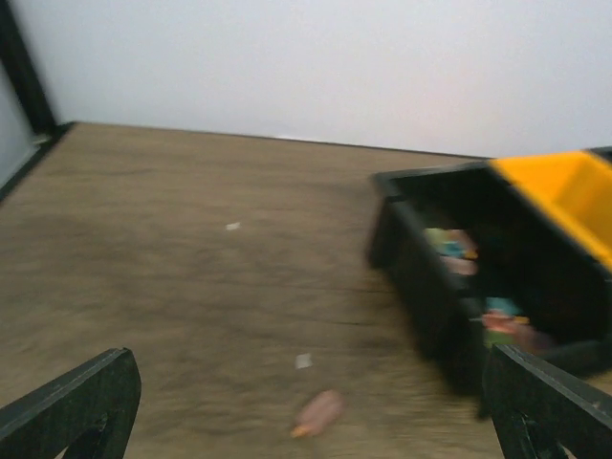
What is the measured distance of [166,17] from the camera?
405mm

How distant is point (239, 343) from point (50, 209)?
0.231 m

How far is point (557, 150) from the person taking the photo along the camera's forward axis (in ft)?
1.709

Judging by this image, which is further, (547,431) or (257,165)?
(257,165)

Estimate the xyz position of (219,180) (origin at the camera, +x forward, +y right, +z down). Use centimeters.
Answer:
(40.4, -9.8, -5.7)

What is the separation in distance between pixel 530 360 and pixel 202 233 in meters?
0.304

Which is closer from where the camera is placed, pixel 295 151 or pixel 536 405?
pixel 536 405

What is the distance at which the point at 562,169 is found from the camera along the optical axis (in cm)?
36.8

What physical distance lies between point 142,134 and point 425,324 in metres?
0.390

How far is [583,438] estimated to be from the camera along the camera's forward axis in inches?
2.43

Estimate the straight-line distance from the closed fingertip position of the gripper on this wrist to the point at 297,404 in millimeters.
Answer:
167

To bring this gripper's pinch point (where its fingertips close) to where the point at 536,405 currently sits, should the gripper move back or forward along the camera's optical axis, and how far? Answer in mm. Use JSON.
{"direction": "back", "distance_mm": 21}

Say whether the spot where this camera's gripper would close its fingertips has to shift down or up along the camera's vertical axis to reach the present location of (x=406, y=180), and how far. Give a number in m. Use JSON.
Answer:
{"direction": "up", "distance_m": 0.078}

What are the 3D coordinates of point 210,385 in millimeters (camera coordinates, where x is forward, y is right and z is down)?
(246, -65, 101)

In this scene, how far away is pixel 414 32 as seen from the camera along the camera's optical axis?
0.415 meters

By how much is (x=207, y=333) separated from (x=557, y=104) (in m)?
0.500

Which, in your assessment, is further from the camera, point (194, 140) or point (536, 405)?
point (194, 140)

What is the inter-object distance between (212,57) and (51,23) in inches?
6.98

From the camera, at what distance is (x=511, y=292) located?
32.4 cm

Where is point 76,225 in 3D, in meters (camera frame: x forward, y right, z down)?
(0.336, -0.212, -0.007)

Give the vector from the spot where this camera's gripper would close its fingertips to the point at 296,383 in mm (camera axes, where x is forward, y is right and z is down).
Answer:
(157, -9, 67)

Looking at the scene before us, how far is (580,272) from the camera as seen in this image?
263mm

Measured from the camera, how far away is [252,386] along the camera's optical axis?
0.248 m

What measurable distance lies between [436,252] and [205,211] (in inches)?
8.81

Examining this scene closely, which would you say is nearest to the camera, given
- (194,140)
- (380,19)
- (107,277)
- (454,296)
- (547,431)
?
(547,431)

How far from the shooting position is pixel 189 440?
0.725 feet

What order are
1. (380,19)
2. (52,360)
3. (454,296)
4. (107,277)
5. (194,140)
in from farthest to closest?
1. (194,140)
2. (380,19)
3. (107,277)
4. (52,360)
5. (454,296)
